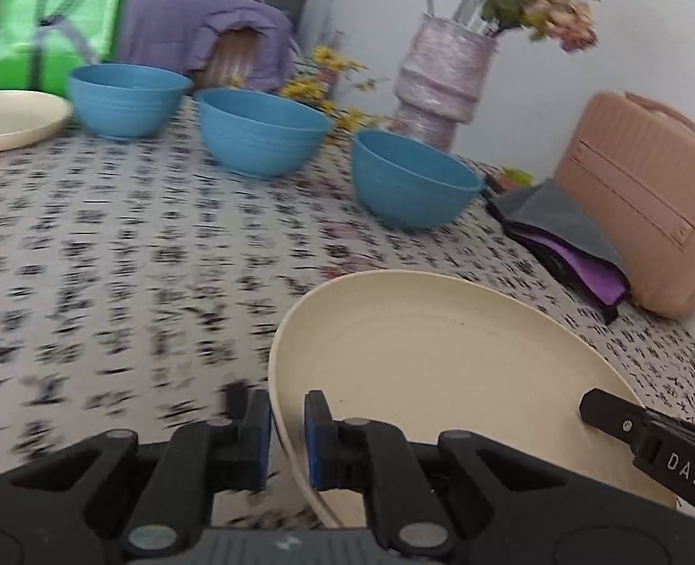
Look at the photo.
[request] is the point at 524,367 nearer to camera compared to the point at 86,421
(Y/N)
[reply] N
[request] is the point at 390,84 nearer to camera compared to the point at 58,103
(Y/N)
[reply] N
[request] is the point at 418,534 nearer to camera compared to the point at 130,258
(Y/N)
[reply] Y
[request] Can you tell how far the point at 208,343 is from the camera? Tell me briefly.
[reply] 26.2 centimeters, roughly.
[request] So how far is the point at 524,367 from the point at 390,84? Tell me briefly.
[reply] ~163.2 centimeters
